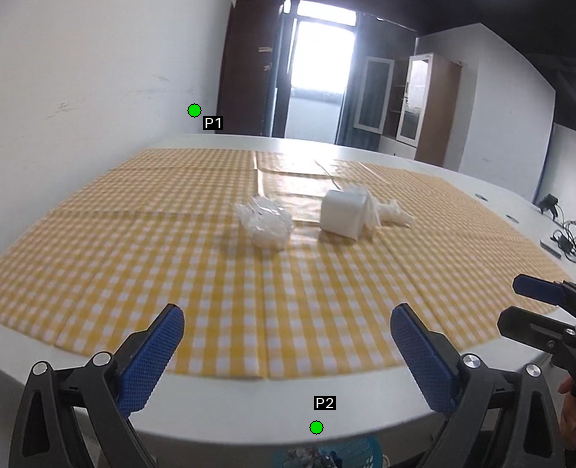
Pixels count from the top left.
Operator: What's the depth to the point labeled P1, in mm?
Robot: The depth is 1467 mm.
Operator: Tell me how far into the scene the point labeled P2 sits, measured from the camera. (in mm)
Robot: That's 137 mm.
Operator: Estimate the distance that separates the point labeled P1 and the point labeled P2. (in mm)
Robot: Close to 1747 mm.
